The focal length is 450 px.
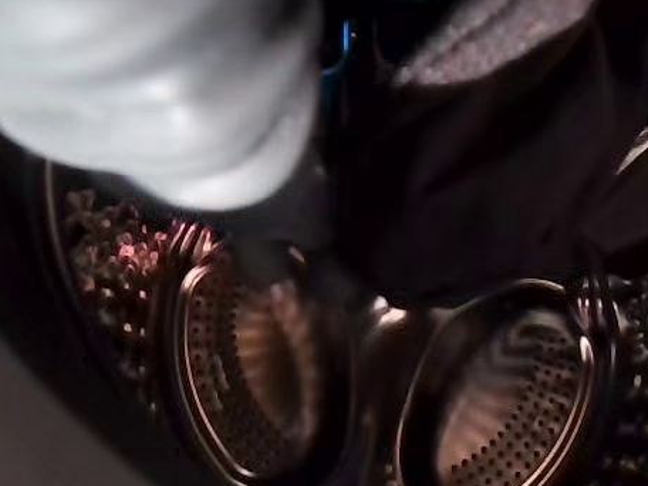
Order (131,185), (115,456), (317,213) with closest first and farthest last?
1. (131,185)
2. (317,213)
3. (115,456)

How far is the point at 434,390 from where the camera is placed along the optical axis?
0.56 meters

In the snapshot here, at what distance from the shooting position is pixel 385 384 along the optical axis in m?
0.56

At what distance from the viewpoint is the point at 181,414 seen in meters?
0.53

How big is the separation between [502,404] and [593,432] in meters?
0.10

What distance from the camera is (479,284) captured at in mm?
182

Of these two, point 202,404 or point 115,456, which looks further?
point 202,404

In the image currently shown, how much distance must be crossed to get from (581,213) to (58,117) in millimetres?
154

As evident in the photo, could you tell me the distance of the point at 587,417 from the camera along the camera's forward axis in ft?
1.66

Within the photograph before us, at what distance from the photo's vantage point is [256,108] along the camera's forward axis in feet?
0.27

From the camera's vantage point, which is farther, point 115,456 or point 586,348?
point 586,348

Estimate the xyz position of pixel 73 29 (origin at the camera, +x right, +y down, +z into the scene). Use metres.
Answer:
(-0.033, -0.028, 0.063)

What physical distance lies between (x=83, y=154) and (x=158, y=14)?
33 mm

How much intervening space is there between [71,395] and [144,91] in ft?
0.42

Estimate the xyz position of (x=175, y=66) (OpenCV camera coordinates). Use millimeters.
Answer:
(-23, -27, 71)

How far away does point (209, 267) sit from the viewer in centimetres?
56.2

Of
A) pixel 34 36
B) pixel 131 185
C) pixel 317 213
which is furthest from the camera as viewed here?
pixel 317 213

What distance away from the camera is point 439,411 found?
1.820 ft

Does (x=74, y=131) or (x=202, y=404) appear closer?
(x=74, y=131)

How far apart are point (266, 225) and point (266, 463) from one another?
50.7 cm

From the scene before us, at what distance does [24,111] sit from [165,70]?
1.06 inches

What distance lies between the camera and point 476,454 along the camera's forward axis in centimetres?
54.6

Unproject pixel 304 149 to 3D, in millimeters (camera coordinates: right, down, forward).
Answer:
(-4, -20, 97)
